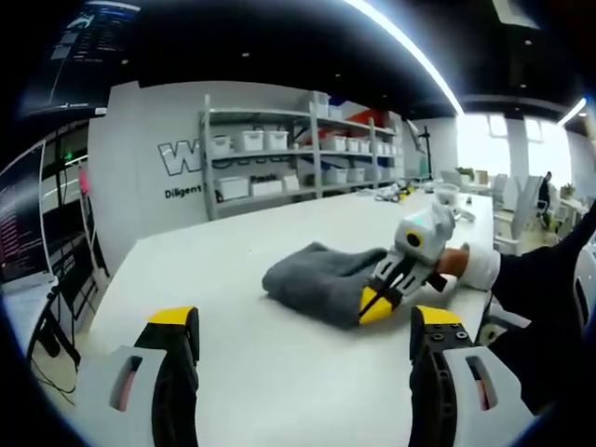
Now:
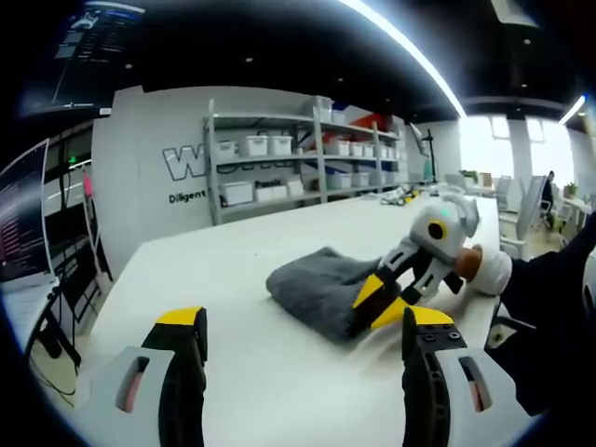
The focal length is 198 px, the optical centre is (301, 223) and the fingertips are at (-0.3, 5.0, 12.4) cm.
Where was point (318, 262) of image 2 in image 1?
[310, 257]
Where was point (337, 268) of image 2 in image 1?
[330, 262]
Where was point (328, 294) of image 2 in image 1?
[325, 287]
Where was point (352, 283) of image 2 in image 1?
[348, 275]
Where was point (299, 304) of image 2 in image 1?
[296, 297]
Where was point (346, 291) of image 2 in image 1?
[344, 284]
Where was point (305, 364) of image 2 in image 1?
[303, 356]
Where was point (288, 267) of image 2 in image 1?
[283, 264]
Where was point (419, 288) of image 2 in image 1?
[401, 288]
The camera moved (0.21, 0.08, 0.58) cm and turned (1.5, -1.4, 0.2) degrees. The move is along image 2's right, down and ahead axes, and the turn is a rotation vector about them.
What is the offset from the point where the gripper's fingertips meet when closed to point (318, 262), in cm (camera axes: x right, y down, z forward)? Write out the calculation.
In image 1: (310, 257)
Lens distortion: small
Corrected for the turn = (310, 257) rotated by (-1.5, 1.4, -0.2) degrees = (315, 262)
Parallax in x = 315 - 318 = -3 px, too small to triangulate
Depth ≈ 37.5 cm
Right of the camera = (x - centre x) · depth / focal length = (318 - 301) · 37.5 / 198 = 3.2 cm
Down from the camera = (y - centre y) · depth / focal length = (262 - 223) · 37.5 / 198 = 7.4 cm
From the fingertips = (right, down, depth) - fingertips = (3.2, 7.4, 37.5) - (-0.3, 5.0, 12.4) = (3.5, 2.4, 25.1) cm
Would the fingertips close on that exact spot? no
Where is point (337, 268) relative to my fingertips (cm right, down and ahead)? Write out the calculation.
In image 1: (330, 262)
Lens distortion: small
Corrected for the turn = (330, 262) rotated by (-1.5, 1.4, -0.2) degrees = (335, 267)
Parallax in x = 335 - 337 = -2 px, too small to triangulate
Depth ≈ 34.3 cm
Right of the camera ≈ 6.4 cm
Down from the camera ≈ 8.1 cm
From the fingertips = (right, down, depth) - fingertips = (6.4, 8.1, 34.3) - (-0.3, 5.0, 12.4) = (6.7, 3.1, 21.9) cm
Would the fingertips close on that exact spot? no
